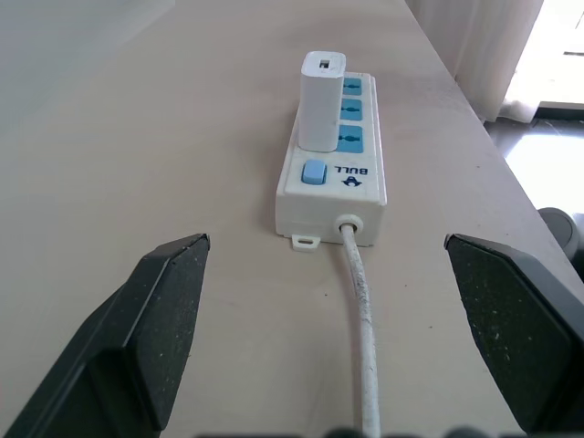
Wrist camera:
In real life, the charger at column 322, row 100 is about 5.4 centimeters long.
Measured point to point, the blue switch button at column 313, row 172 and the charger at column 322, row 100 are 3.7 centimeters apart.
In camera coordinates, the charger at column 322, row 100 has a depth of 18.4 centimeters.
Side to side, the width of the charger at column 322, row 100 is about 2.1 centimeters.
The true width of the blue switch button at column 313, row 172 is 1.2 centimeters.
